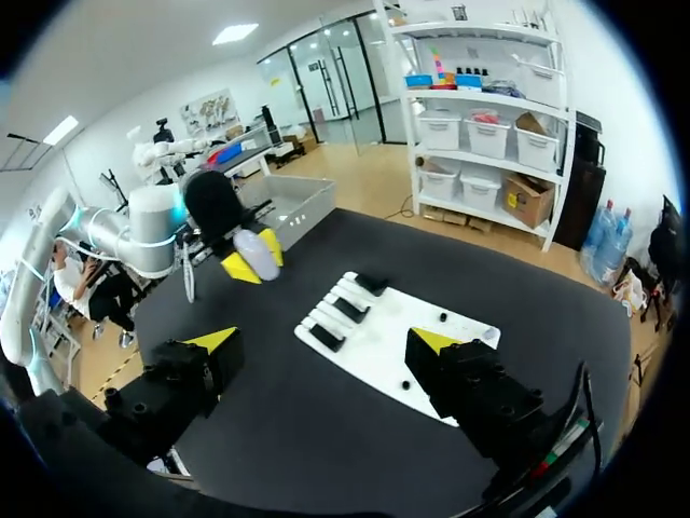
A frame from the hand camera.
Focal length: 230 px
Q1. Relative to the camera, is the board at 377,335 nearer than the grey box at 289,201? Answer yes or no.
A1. Yes

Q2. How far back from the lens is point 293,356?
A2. Roughly 33.2cm

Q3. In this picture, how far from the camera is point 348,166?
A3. Roughly 290.1cm

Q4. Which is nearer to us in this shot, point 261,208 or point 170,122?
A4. Point 261,208

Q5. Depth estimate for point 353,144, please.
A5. Roughly 368.5cm

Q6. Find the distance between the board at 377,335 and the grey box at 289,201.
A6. Roughly 56.6cm

